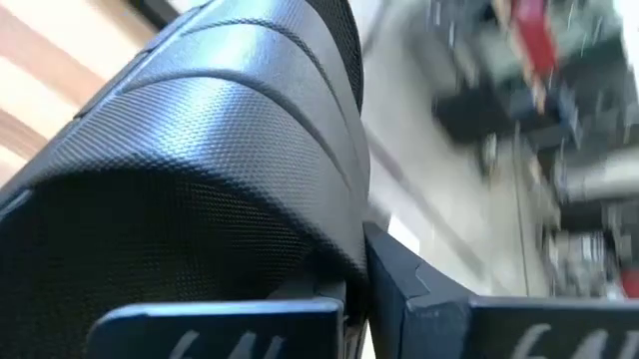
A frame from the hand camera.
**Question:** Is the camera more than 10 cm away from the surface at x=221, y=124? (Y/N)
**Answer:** N

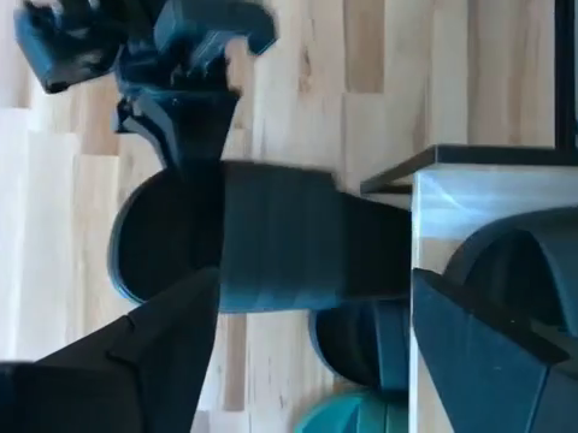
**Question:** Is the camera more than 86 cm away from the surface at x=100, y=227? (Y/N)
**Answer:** N

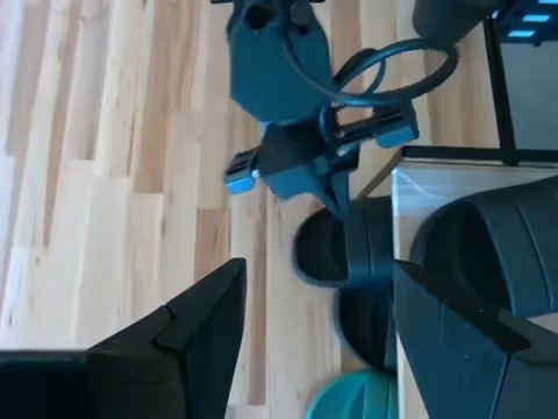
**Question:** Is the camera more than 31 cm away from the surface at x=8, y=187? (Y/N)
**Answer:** Y

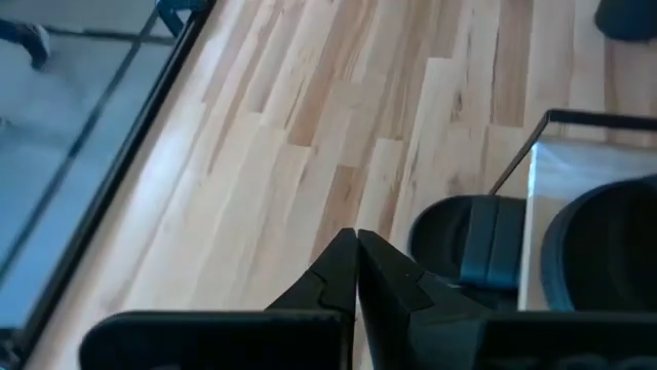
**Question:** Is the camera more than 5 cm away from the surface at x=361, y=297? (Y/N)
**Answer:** Y

